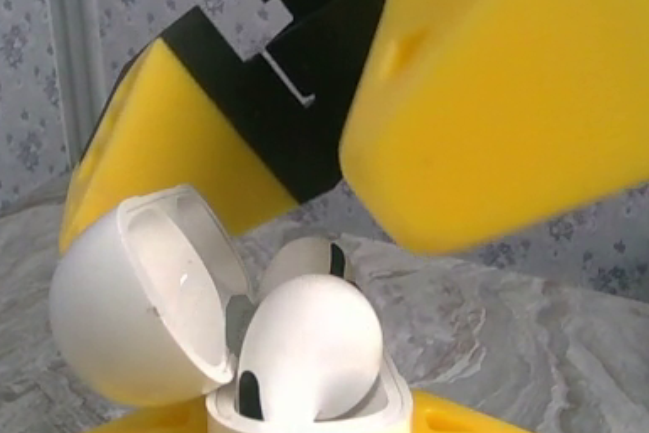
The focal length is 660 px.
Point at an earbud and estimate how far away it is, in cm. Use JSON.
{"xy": [312, 342], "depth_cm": 6.7}
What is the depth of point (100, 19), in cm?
82.3
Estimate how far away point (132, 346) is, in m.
0.067
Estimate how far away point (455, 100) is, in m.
0.060
